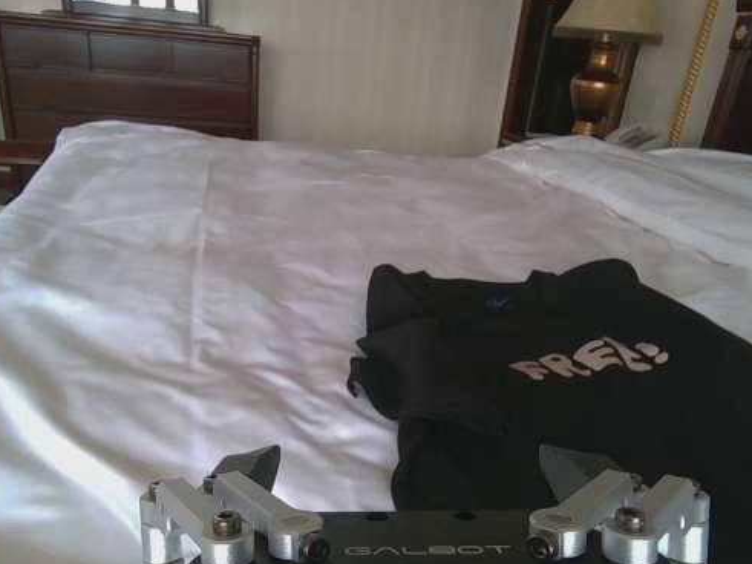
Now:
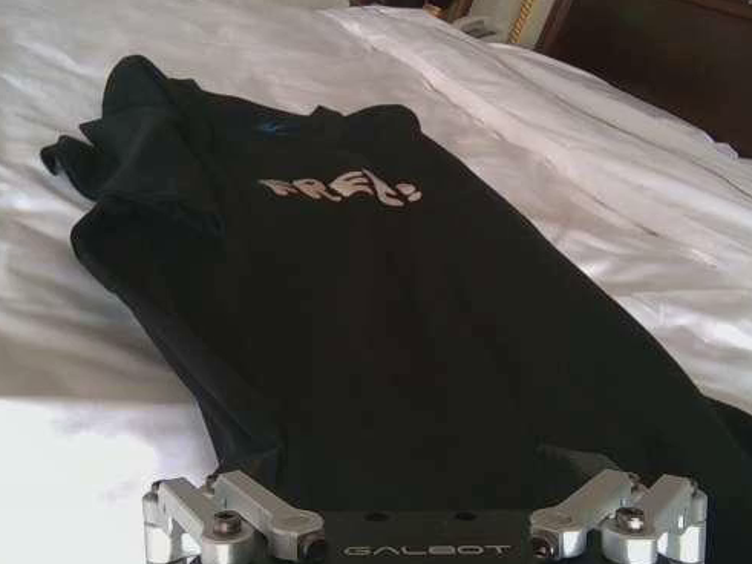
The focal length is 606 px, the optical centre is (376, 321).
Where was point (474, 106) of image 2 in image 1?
[668, 229]
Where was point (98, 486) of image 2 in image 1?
out of view
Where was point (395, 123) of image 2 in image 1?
[614, 278]
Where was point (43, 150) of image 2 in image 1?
[348, 379]
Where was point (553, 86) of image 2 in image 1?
[748, 191]
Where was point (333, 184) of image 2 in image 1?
[577, 357]
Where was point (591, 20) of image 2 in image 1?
out of view
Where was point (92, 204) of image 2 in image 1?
[395, 425]
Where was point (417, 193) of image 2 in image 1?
[663, 354]
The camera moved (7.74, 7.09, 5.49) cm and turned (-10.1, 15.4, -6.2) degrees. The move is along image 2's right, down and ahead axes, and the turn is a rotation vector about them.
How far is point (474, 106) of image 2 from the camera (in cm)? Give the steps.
Same point in image 1: (668, 229)
Lens distortion: small
Corrected for the turn = (668, 229) rotated by (10.1, -15.4, 6.2) degrees = (506, 151)
Parallax in y = 151 - 106 = 45 px
Pixels from centre = 151 - 321 = -170 px
Depth = (focal length * move down - pixels from centre * move ahead) / parallax = (606 * 7.09 - (-170) * 5.49) / 45 = (4296.54 - (-933.3)) / 45 = 5229.84 / 45 = 116.2 cm
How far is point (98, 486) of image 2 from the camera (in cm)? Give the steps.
Same point in image 1: out of view, so can't triangulate
Depth by eye ~ 23.0 cm
